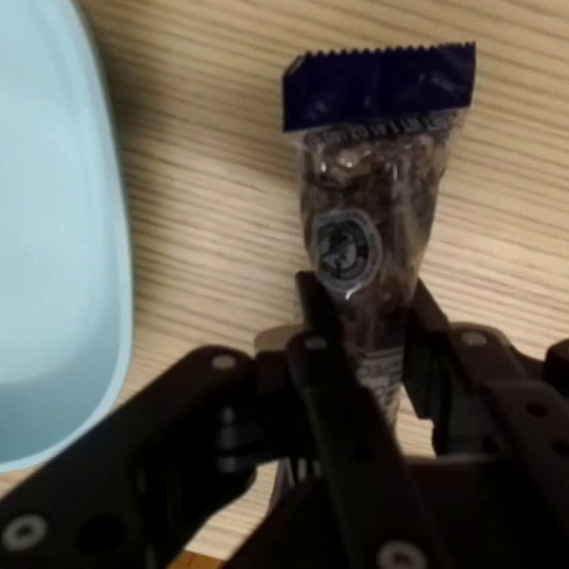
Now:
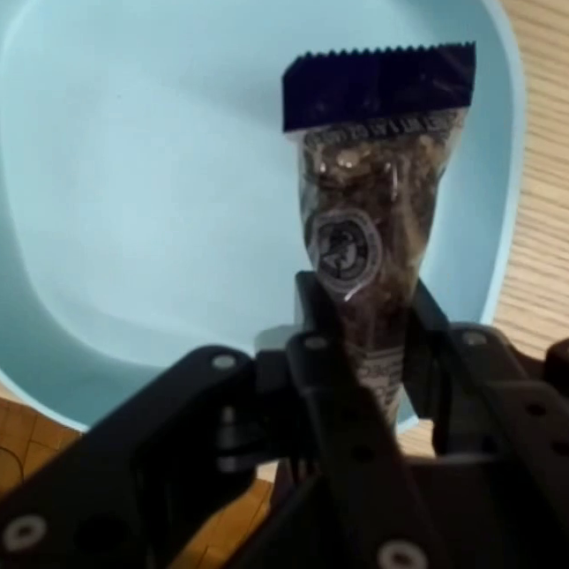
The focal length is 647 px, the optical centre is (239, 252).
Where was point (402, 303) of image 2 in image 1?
on the gripper
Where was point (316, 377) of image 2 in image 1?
on the gripper
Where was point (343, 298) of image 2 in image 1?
on the gripper
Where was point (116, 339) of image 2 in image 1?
out of view
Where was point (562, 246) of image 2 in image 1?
[240, 206]
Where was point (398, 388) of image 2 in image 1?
on the gripper
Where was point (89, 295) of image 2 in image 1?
out of view
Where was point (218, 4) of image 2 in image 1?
out of view
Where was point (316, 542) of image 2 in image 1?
on the gripper
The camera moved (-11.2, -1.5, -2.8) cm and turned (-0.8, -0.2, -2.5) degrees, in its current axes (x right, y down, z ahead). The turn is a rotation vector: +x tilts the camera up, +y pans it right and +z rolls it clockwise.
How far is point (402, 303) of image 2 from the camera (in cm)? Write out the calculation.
Match in image 1: it moves with the camera, so can't triangulate
Depth: about 14.6 cm
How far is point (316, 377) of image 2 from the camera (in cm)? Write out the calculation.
Match in image 1: it moves with the camera, so can't triangulate
Depth: about 11.4 cm
